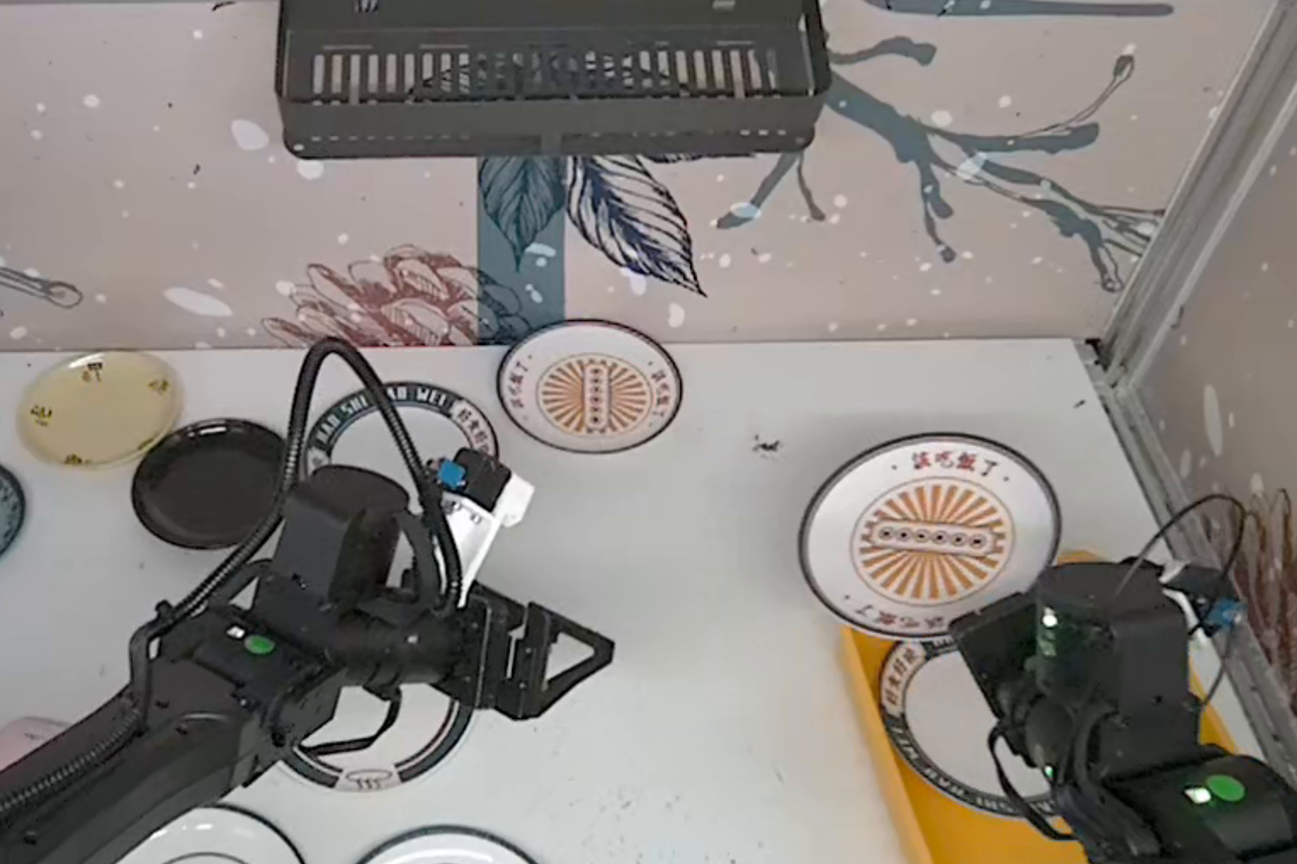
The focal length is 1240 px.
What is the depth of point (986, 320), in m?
1.232
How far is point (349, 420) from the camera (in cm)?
116.9
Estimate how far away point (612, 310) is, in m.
1.234
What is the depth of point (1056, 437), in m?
1.174
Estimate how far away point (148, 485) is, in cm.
110.7
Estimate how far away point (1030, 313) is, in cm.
122.7
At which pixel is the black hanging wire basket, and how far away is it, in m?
(364, 67), 0.955 m
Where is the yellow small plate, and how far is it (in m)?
(82, 407), 1.186 m
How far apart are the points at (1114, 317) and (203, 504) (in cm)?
90.6
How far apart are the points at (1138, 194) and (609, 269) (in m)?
0.483
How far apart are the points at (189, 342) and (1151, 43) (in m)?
0.901
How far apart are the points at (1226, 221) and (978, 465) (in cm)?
42.9
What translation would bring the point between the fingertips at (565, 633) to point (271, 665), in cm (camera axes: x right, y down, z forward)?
-16.3, -0.9, -18.2
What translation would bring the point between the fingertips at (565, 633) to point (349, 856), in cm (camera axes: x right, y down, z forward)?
-15.0, 17.5, 9.2
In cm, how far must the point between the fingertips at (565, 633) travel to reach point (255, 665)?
24.9
